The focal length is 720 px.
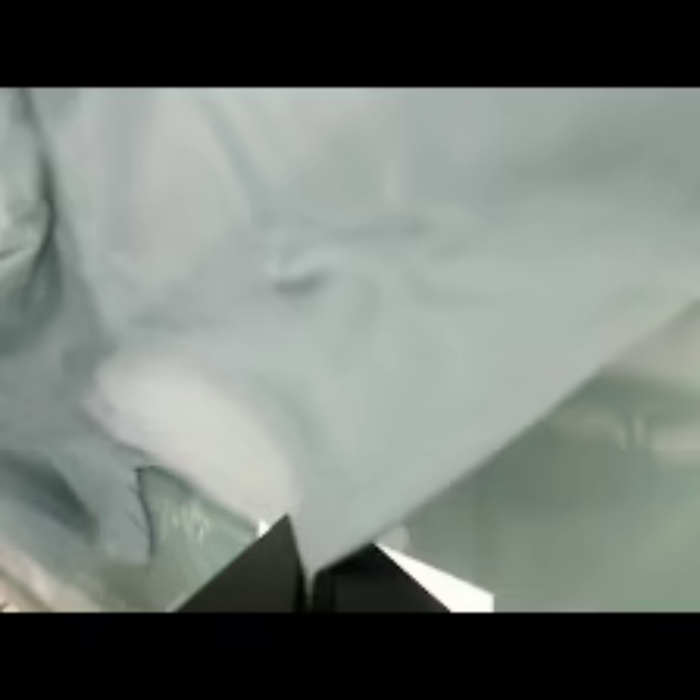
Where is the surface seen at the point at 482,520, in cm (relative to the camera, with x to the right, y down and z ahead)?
(7.8, 5.7, 31.2)

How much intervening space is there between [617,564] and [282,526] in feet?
0.523

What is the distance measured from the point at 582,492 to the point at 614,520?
1.5 cm

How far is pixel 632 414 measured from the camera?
0.252 metres

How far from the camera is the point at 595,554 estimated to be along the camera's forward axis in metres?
0.277

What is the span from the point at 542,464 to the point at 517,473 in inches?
0.51

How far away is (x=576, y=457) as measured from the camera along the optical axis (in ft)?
0.893

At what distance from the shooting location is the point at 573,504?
0.914 ft

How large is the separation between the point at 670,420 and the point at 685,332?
0.101 feet

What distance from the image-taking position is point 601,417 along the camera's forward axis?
0.856ft

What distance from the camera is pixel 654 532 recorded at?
0.846 feet

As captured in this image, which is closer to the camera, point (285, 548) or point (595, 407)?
point (285, 548)

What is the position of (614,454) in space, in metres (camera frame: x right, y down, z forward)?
(0.113, 0.024, 0.261)

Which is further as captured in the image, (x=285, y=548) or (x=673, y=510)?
(x=673, y=510)

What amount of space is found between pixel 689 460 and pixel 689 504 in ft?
0.052

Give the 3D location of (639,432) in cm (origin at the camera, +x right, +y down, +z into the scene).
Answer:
(11.8, 1.5, 25.2)

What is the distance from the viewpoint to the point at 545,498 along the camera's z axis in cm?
28.7

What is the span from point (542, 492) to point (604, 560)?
0.034 metres

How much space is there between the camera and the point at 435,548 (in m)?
0.337

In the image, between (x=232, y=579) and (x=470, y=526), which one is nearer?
(x=232, y=579)

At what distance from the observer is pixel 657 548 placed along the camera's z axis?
0.848 feet
